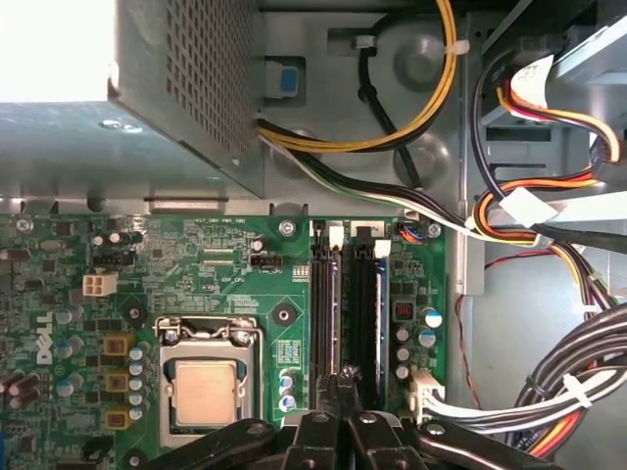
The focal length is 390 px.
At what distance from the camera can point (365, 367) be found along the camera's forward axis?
17.7 centimetres

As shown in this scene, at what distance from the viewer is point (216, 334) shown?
0.19 m

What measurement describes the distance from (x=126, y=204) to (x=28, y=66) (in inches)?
6.29

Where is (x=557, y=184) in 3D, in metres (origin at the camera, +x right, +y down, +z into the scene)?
(0.088, -0.020, 0.137)

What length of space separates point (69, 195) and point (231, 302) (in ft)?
0.32

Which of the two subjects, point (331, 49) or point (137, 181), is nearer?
point (137, 181)

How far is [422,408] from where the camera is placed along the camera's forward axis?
17.0 centimetres

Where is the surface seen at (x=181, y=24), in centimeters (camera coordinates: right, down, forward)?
(-2.6, -4.4, 7.8)

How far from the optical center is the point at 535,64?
13.4 centimetres

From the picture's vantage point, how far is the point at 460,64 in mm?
198

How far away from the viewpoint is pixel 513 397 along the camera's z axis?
20.8cm

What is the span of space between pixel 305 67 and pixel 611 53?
5.19 inches

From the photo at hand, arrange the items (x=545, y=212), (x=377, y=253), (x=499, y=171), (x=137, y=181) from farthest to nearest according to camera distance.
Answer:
1. (x=499, y=171)
2. (x=377, y=253)
3. (x=137, y=181)
4. (x=545, y=212)

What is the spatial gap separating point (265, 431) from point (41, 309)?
154 millimetres

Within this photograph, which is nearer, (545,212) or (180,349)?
(545,212)

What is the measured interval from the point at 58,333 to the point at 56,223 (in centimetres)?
5.5

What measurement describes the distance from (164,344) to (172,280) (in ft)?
0.10

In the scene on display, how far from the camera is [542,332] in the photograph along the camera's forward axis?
20.8 centimetres

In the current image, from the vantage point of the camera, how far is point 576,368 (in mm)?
142

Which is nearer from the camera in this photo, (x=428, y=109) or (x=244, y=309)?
(x=428, y=109)

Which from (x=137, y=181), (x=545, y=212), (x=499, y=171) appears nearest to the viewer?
(x=545, y=212)

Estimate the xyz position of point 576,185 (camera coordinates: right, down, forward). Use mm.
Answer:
(89, -19, 130)

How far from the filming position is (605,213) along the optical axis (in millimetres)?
104
